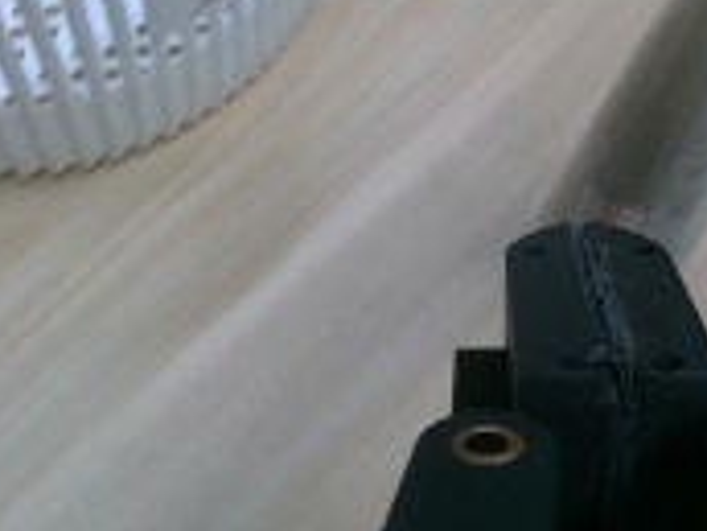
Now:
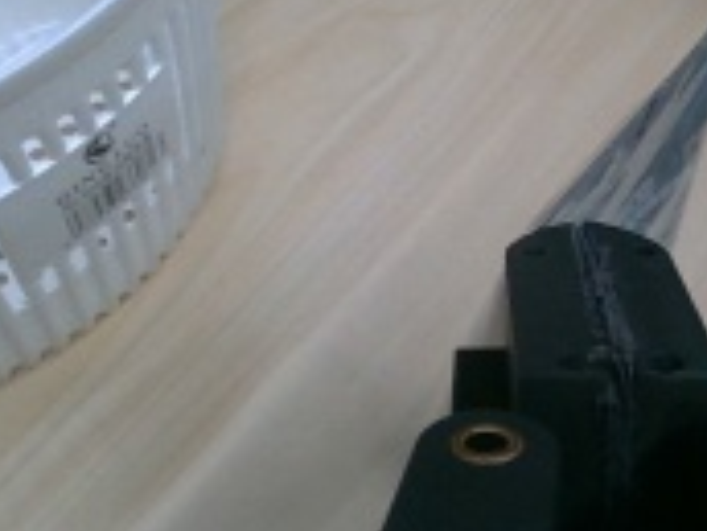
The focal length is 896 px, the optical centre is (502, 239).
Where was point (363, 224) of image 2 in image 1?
[454, 54]
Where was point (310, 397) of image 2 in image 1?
[405, 198]
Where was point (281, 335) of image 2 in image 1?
[377, 143]
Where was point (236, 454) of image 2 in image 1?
[336, 242]
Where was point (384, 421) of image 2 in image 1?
[475, 224]
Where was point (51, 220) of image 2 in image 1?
out of view
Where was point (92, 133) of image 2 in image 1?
out of view
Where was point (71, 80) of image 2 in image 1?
out of view
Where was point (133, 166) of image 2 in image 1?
out of view
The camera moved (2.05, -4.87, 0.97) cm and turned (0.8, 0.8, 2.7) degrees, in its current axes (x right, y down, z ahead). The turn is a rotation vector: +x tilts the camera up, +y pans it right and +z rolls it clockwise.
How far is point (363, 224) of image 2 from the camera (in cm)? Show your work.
In image 1: (454, 54)
Lens distortion: small
With the camera's turn undone = (454, 54) rotated by (-0.8, -0.8, -2.7) degrees = (433, 70)
Shift in y = 70 - 224 = -154 px
Pixels from centre = 70 - 239 = -169 px
Depth = (focal length * move down - pixels from centre * move ahead) / shift = (896 * (-4.87) - (-169) * 0.97) / (-154) = (-4363.52 - (-163.93)) / (-154) = -4199.59 / (-154) = 27.3 cm
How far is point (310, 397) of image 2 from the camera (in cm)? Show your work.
In image 1: (405, 198)
Lens distortion: small
With the camera's turn undone = (405, 198) rotated by (-0.8, -0.8, -2.7) degrees = (391, 215)
Shift in y = 215 - 397 = -182 px
Pixels from centre = 215 - 239 = -24 px
Depth = (focal length * move down - pixels from centre * move ahead) / shift = (896 * (-4.87) - (-24) * 0.97) / (-182) = (-4363.52 - (-23.28)) / (-182) = -4340.24 / (-182) = 23.8 cm
